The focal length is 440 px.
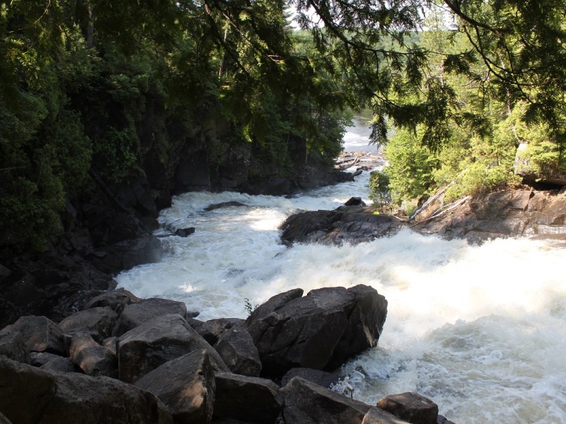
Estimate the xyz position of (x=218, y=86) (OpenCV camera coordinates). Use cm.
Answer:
(-80, -156, 547)

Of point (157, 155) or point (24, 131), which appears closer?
point (24, 131)

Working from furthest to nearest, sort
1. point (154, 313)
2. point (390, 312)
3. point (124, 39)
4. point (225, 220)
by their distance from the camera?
point (225, 220) → point (390, 312) → point (154, 313) → point (124, 39)

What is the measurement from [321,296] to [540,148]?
423 inches

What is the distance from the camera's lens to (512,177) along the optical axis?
15816 mm

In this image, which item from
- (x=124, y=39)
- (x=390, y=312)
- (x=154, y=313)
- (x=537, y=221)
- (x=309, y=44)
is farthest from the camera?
(x=537, y=221)

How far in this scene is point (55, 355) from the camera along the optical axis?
624 cm

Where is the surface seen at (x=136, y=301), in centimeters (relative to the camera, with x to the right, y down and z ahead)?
(-341, 208, 1022)

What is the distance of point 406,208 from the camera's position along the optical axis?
819 inches

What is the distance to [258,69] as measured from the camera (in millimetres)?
5128

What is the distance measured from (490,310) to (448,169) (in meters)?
10.3

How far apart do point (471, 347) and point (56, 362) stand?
22.0ft

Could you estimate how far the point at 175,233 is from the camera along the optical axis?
58.9ft

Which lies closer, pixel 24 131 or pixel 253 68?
pixel 253 68

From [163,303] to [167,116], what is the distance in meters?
15.1

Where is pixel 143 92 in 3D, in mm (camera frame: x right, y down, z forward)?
(-5927, -5082, 18746)

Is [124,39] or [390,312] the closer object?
[124,39]

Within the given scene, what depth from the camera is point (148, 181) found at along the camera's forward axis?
20152 mm

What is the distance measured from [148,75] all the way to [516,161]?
1460cm

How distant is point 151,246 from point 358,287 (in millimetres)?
9940

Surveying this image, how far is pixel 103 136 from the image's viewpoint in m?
17.6

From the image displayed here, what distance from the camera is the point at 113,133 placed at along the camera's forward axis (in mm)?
17696

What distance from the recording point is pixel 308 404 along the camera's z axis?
4.80 meters
